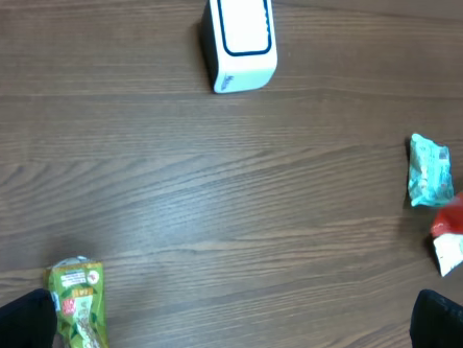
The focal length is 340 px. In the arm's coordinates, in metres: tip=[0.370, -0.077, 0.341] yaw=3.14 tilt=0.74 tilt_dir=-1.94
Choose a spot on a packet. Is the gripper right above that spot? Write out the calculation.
Packet: at (74, 277)
Going straight down, the gripper lands at: (137, 276)
Error right in the image ≈ -0.068 m
Error up in the image ≈ 0.000 m
Image right, in the arm's axes = (cos(yaw), sin(yaw)) = (cos(3.14), sin(3.14)) = (-1.000, 0.002)
Image up, in the arm's axes = (-sin(yaw), cos(yaw)) = (-0.002, -1.000)
Move = error right · image right + error up · image up = -0.068 · (-1.000, 0.002) + 0.000 · (-0.002, -1.000) = (0.068, 0.000) m
Target = tip + move = (0.370, -0.077) + (0.068, 0.000) = (0.438, -0.077) m
Distance to move = √(0.068² + 0.000²) = 0.068 m
Lined up (within 0.02 m)? 0.068 ≥ 0.02, so no
